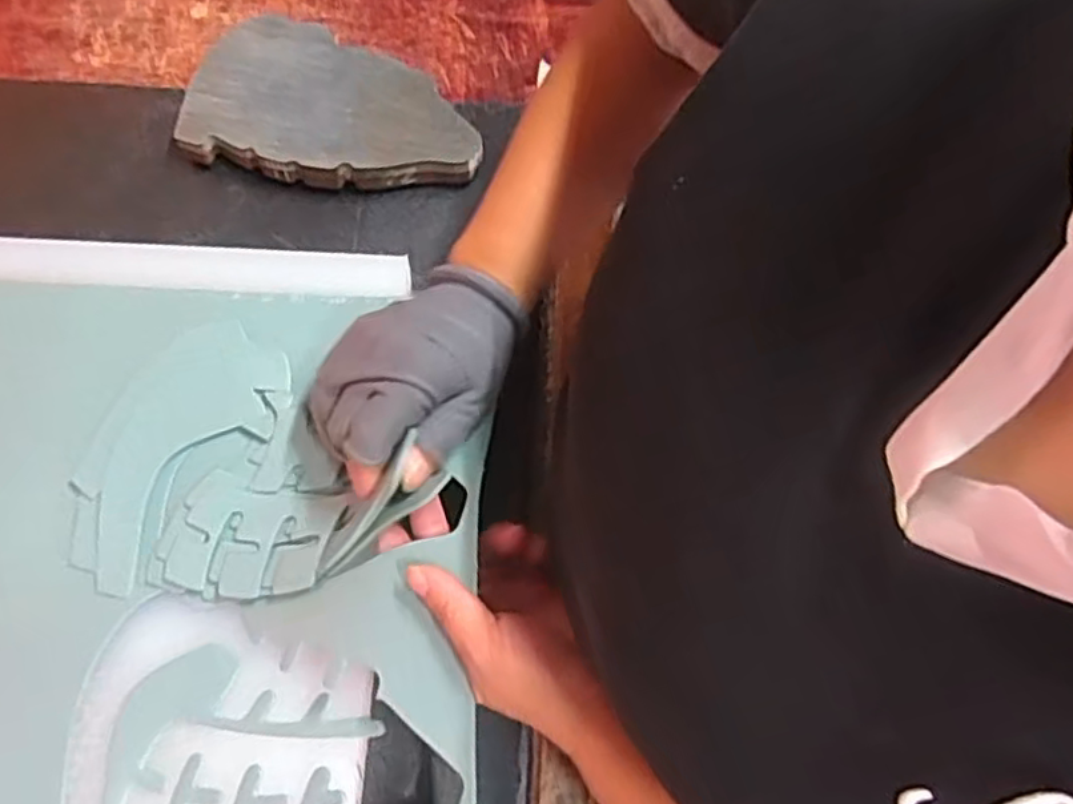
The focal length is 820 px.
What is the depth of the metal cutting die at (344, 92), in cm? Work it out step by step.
Edge pixels: (187, 84), (482, 150)
Real size ≈ 20.4 cm
Size in the image = √((482 − 187)² + (150 − 84)²) = 302 px
Distance = focal length × real size / size in the image = 820 × 20.4 / 302 = 55.4 cm
